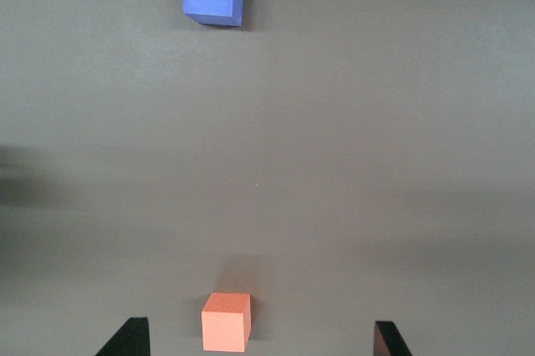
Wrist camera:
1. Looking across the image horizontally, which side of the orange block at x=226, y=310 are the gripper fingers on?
Right
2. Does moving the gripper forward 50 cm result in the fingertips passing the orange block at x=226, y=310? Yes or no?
Yes
